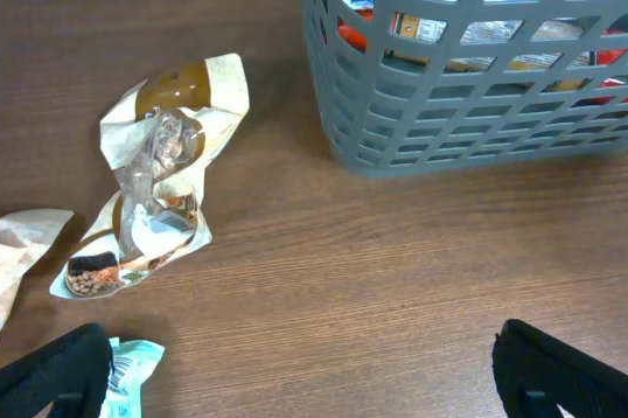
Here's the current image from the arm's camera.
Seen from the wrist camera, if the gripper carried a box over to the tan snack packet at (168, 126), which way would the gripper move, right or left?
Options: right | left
left
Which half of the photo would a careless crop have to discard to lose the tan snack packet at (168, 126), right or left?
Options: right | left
left
